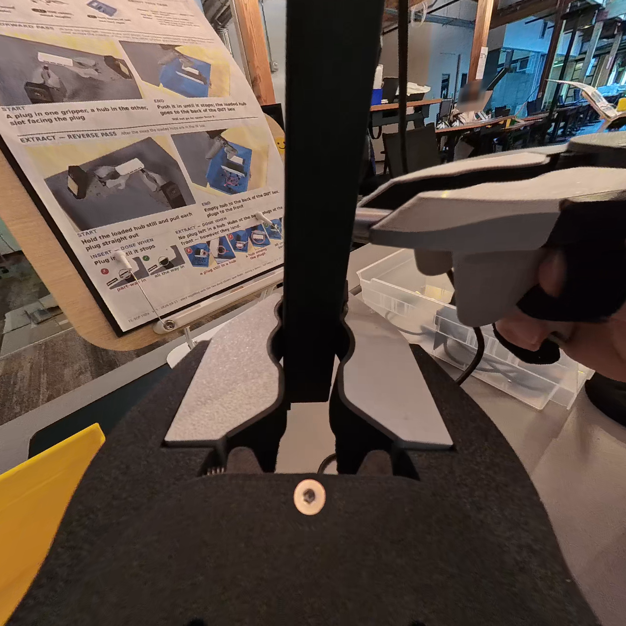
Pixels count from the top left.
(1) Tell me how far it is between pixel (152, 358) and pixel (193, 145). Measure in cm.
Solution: 36.2
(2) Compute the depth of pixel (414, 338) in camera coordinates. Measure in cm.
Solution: 41.3
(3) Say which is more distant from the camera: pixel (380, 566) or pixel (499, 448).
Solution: pixel (499, 448)
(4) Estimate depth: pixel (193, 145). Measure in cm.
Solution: 32.6
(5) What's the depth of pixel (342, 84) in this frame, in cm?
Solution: 6.1
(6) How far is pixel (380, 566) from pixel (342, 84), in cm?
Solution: 9.5
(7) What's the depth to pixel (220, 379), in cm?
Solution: 7.8
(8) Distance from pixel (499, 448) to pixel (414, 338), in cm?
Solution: 37.0
